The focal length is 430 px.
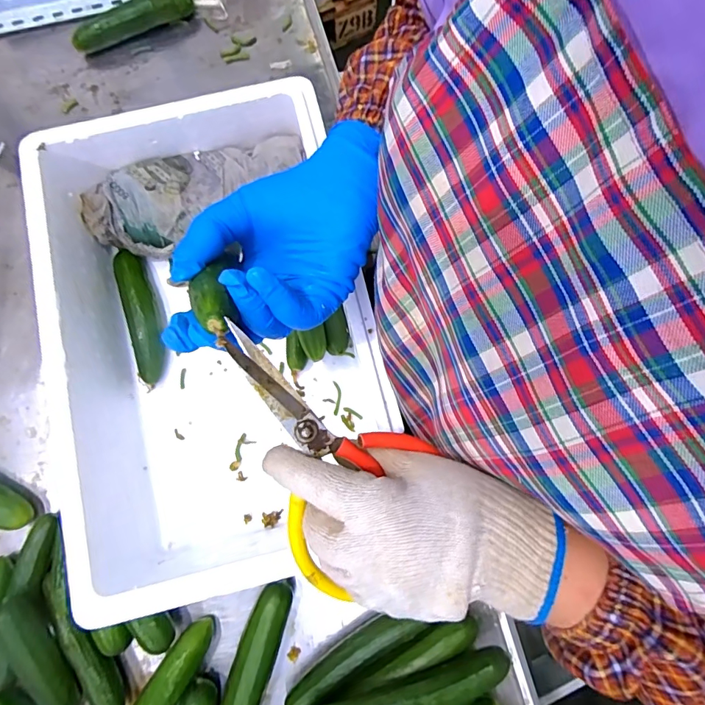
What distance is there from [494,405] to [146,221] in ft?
1.240

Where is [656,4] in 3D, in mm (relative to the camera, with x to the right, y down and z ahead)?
(96, -110, 131)

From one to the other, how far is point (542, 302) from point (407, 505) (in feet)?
0.385

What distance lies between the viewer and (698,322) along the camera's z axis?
0.142 meters

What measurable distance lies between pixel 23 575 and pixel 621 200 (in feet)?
1.827

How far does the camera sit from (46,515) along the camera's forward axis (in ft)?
1.432

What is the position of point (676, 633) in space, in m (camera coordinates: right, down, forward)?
(0.160, 0.139, 0.213)

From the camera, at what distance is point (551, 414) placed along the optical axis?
184mm

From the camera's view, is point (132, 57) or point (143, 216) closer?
point (143, 216)

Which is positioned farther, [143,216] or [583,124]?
[143,216]

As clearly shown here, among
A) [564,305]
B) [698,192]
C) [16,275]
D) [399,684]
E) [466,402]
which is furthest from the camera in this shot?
[16,275]

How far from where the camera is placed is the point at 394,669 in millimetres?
404

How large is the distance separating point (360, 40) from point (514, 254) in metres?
1.510

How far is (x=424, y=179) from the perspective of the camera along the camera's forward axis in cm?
20.6

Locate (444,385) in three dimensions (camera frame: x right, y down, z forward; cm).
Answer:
(5.3, 1.9, 24.9)

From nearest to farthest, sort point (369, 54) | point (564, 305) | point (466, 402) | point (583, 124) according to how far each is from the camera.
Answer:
1. point (583, 124)
2. point (564, 305)
3. point (466, 402)
4. point (369, 54)

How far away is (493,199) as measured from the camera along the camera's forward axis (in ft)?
0.594

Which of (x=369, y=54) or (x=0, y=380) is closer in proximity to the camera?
(x=369, y=54)

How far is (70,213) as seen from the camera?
410 millimetres

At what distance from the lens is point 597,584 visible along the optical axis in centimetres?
22.3

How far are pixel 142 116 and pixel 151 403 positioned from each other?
27.5cm

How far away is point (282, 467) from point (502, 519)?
120mm

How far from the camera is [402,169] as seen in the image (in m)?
0.216
